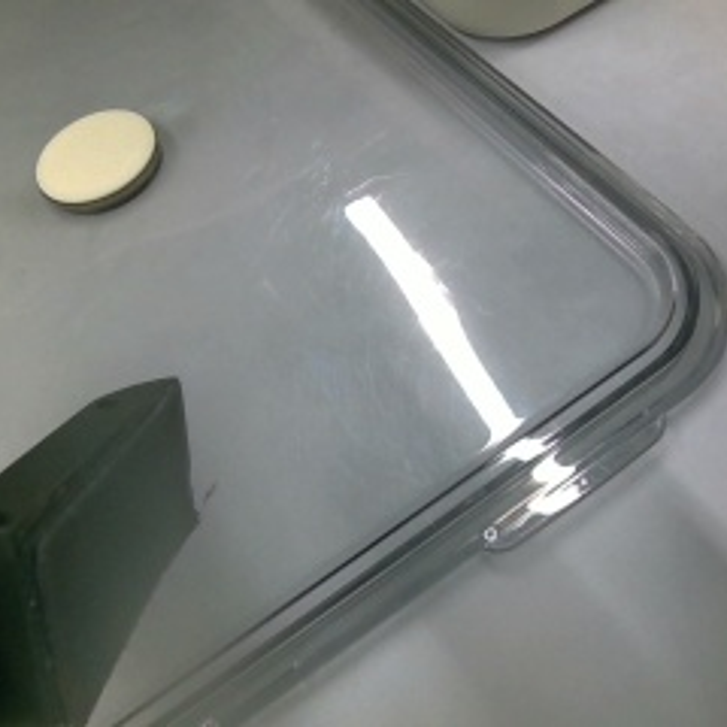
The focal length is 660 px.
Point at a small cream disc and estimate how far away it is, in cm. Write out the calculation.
Location: (98, 162)
Edges: (41, 190), (155, 133)
Apparent size = √((155 − 41)² + (190 − 133)²) = 127 px
True size ≈ 3.5 cm
Distance from the camera = focal length × true size / apparent size = 660 × 3.5 / 127 = 18.2 cm
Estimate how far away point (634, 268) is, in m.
0.146
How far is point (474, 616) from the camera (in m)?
0.116
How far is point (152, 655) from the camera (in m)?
0.121
